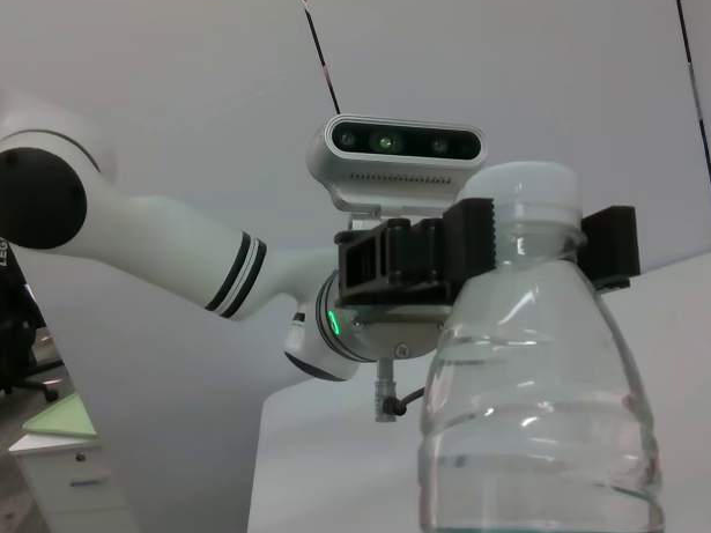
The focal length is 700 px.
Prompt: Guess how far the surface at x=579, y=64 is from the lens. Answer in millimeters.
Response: 796 millimetres

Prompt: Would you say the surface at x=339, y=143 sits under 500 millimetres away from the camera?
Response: Yes

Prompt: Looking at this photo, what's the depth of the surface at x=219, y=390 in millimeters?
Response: 859 millimetres

